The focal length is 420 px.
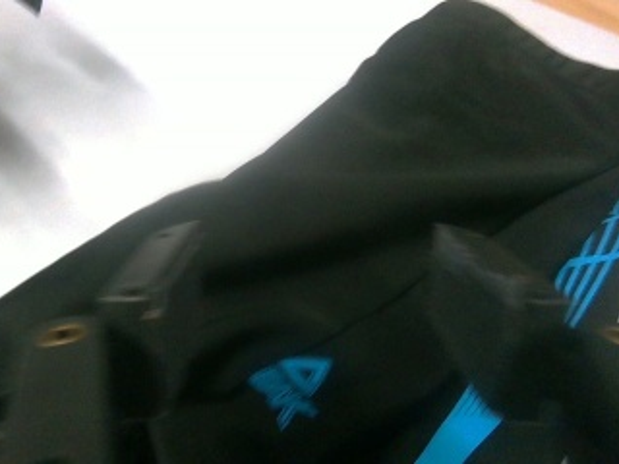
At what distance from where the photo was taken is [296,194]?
0.20m

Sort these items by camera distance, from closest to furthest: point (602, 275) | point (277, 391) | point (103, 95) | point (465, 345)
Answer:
1. point (465, 345)
2. point (277, 391)
3. point (602, 275)
4. point (103, 95)

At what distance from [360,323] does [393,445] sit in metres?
0.05

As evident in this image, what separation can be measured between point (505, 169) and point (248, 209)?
0.447 ft

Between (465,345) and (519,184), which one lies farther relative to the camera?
(519,184)

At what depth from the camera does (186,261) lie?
8.5cm

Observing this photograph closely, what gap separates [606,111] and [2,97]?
1.198 ft

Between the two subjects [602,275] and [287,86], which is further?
[287,86]

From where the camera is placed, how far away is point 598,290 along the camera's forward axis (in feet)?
0.66

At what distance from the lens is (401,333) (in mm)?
180

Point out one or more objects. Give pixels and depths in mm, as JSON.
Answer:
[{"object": "blue triangular logo", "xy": [294, 379], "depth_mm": 167}]

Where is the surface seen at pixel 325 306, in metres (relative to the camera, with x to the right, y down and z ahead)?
(0.007, 0.033, 0.185)

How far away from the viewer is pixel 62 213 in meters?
0.21

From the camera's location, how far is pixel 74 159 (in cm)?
22.9

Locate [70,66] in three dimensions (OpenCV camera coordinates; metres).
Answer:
(-0.163, -0.113, 0.271)

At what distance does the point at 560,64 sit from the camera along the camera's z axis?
0.881 feet

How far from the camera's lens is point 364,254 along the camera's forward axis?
7.88 inches

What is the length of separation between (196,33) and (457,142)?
0.647 feet
